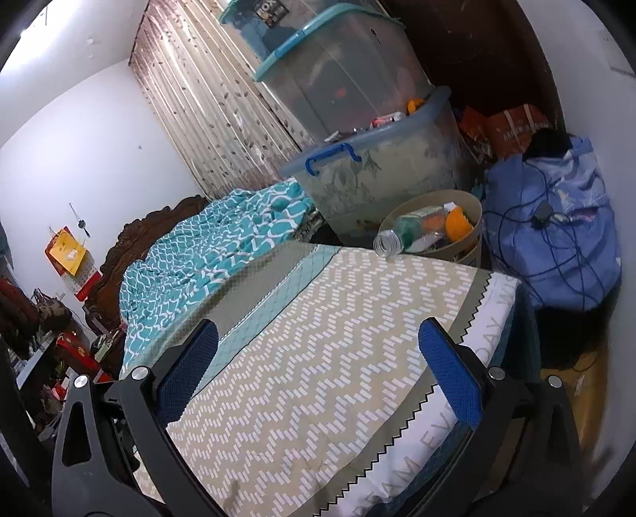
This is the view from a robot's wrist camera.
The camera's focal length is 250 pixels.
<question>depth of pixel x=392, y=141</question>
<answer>45.7 centimetres</answer>
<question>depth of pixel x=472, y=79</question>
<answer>79.0 centimetres</answer>
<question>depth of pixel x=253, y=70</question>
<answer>112.1 centimetres</answer>
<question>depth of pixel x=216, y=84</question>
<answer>133.2 centimetres</answer>
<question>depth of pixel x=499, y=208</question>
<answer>56.1 centimetres</answer>
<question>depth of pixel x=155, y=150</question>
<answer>205.6 centimetres</answer>
